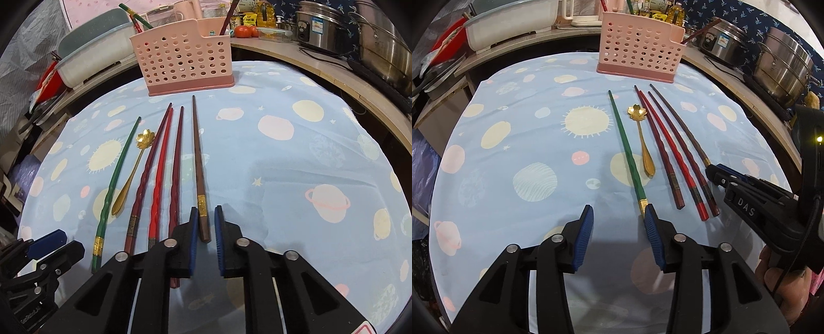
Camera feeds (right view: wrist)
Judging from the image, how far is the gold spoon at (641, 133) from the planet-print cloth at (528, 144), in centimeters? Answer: 14.6 cm
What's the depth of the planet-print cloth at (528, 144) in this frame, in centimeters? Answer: 17.2 cm
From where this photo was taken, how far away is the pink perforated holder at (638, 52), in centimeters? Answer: 26.2 cm
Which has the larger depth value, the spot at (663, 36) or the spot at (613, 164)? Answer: The spot at (663, 36)
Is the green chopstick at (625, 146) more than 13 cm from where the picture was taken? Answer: Yep
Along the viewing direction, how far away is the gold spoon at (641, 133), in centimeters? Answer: 20.4 cm
